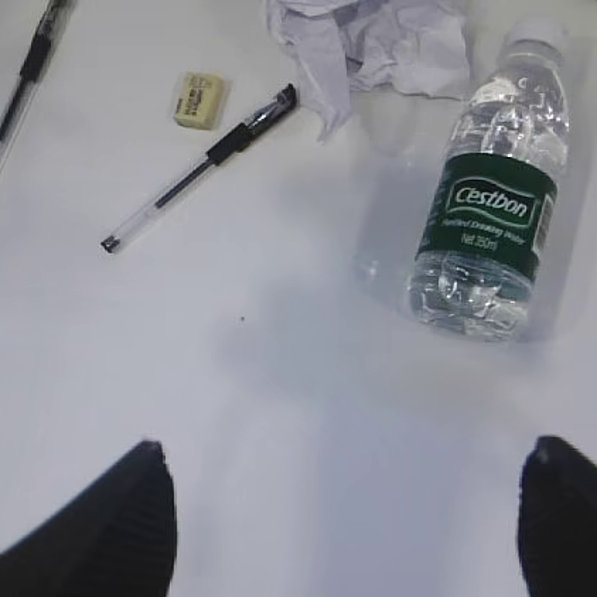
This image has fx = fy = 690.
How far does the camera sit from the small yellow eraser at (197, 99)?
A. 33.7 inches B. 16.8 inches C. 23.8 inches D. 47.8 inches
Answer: B.
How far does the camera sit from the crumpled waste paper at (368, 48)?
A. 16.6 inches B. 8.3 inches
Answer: A.
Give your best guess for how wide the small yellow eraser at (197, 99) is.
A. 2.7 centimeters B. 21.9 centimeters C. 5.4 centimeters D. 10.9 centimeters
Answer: A.
